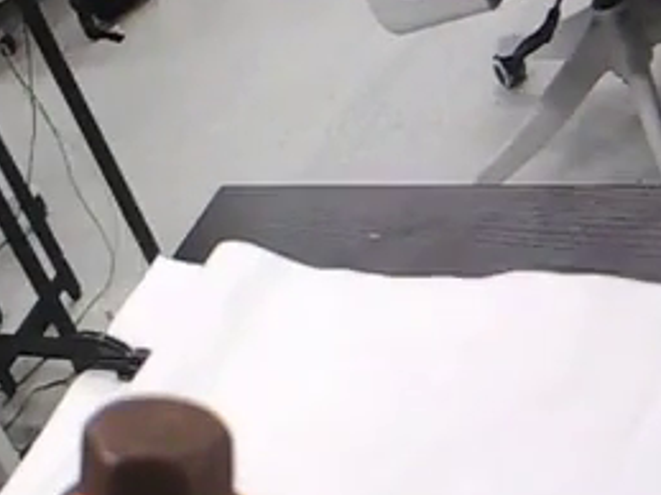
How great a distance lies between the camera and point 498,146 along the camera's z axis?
2.077 m

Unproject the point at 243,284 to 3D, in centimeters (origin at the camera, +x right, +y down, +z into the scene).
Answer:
(-5.0, 2.2, 75.5)

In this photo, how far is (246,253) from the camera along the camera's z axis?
2.568 ft

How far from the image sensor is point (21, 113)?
3.139 metres

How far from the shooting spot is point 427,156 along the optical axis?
7.086ft

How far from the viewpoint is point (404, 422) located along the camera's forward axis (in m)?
0.596

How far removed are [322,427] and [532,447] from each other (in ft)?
0.366

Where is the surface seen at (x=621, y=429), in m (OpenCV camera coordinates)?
(0.114, 0.073, 0.533)

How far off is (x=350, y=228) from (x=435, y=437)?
0.656 ft

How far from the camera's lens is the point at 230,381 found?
0.688 m

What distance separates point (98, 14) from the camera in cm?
351.8

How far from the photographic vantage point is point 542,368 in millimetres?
581

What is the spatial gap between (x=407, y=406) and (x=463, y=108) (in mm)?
1668

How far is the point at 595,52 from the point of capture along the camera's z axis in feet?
6.614

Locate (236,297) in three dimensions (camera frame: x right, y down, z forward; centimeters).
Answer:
(-5.5, 2.9, 75.0)

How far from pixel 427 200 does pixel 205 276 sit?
0.474ft

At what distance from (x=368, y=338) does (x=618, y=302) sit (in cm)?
12.7
